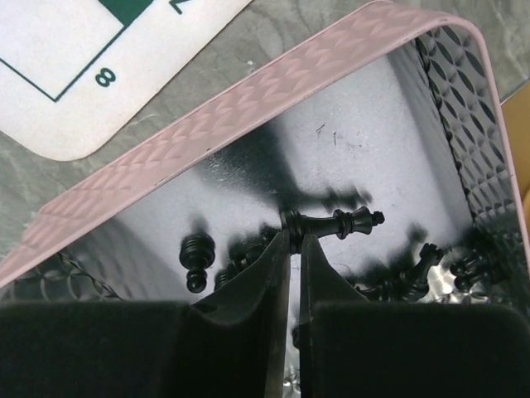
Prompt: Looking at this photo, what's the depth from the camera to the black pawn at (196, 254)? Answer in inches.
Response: 6.3 in

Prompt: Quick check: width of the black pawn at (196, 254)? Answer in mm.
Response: 13 mm

